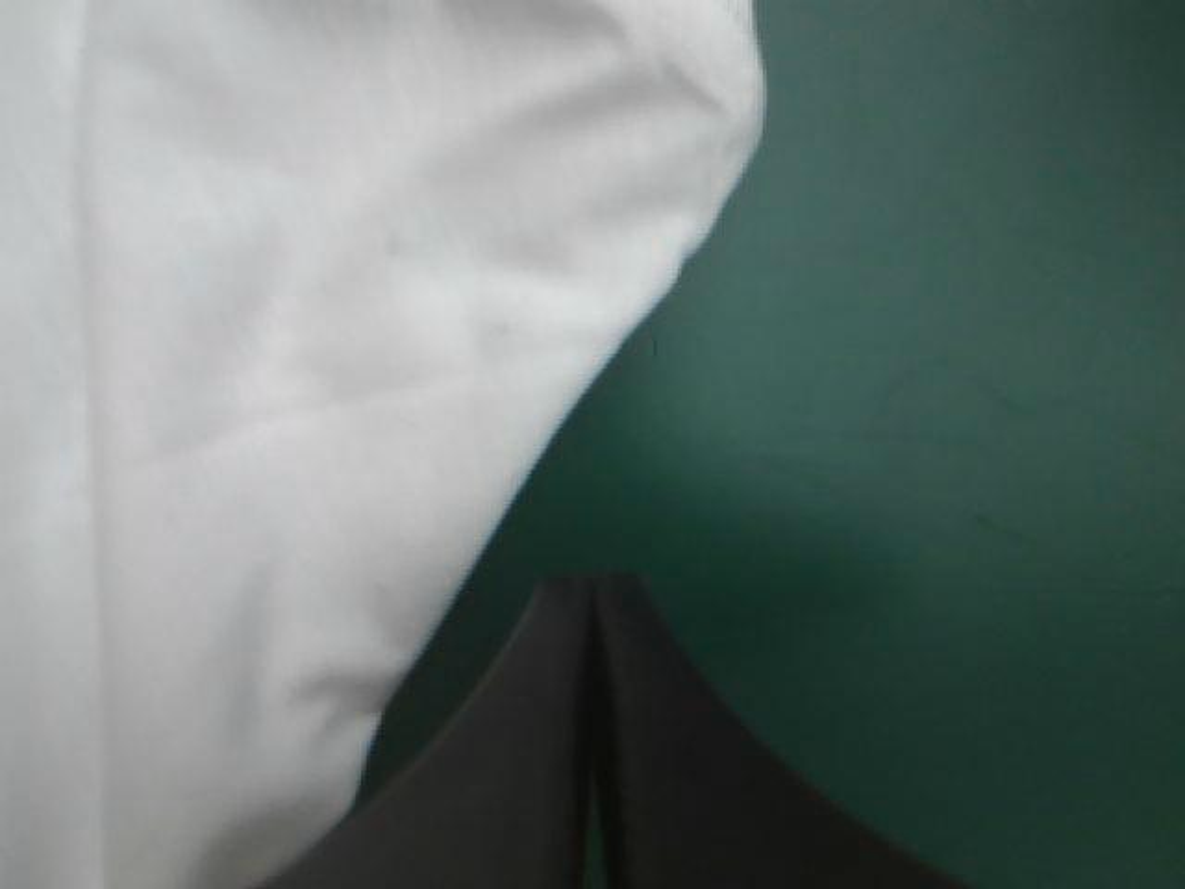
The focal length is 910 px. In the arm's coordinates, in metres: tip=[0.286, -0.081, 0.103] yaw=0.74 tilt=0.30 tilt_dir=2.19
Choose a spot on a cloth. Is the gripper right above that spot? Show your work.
Cloth: at (330, 249)
Spot straight below the gripper: (589, 590)
Offset right in the picture: about -0.037 m
Offset up in the picture: about 0.054 m
Picture right, in the arm's axes = (cos(yaw), sin(yaw)) = (cos(0.74), sin(0.74)) = (0.738, 0.674)
Picture up, in the arm's axes = (-sin(yaw), cos(yaw)) = (-0.674, 0.738)
Move = offset right * picture right + offset up * picture up = -0.037 * (0.738, 0.674) + 0.054 * (-0.674, 0.738) = (-0.064, 0.015) m
Goal = tip + move = (0.286, -0.081) + (-0.064, 0.015) = (0.222, -0.066) m
Distance to move = sqrt((-0.064)^2 + 0.015^2) = 0.066 m
Lined up (within 0.02 m)? 0.066 >= 0.02, so no
